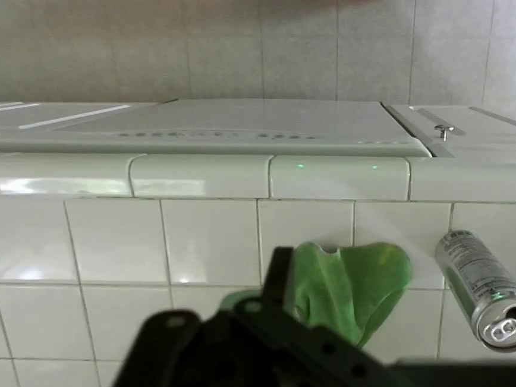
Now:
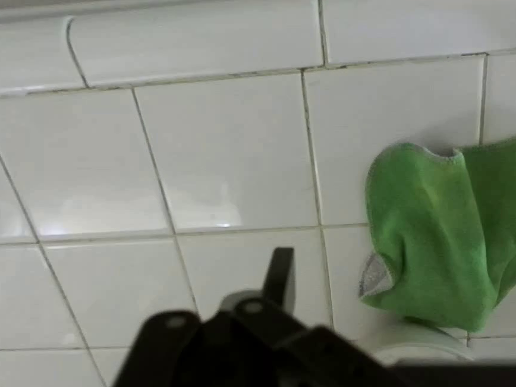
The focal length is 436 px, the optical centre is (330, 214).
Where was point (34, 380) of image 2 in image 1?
[48, 384]
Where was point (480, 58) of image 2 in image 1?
[351, 202]
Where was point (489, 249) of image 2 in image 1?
[356, 307]
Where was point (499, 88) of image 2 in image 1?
[362, 218]
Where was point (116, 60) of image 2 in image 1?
[153, 185]
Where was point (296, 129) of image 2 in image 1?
[251, 229]
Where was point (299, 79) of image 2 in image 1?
[255, 204]
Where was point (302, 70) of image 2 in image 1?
[257, 199]
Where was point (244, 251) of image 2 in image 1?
[212, 299]
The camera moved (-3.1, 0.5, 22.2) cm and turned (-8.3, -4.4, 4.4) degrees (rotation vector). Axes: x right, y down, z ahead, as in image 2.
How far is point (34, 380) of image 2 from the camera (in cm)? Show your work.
Match in image 1: (48, 384)
Lens distortion: small
With the camera's turn undone = (48, 384) rotated by (8.3, 4.4, -4.4) degrees = (115, 327)
Shift in x = 115 − 34 = 81 px
Pixels from centre = 115 − 330 = -215 px
Depth = (focal length × move right − pixels from centre × move ahead) / shift = (436 × (-3.1) − (-215) × 22.2) / 81 = (-1351.6 − (-4773)) / 81 = 3421.4 / 81 = 42.2 cm
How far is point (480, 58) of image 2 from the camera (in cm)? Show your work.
Match in image 1: (351, 202)
Lens distortion: small
With the camera's turn undone = (351, 202) rotated by (8.3, 4.4, -4.4) degrees = (382, 135)
Shift in x = 382 − 480 = -98 px
Pixels from centre = 382 − 330 = 52 px
Depth = (focal length × move right − pixels from centre × move ahead) / shift = (436 × (-3.1) − 52 × 22.2) / (-98) = (-1351.6 − 1154.4) / (-98) = -2506 / (-98) = 25.6 cm
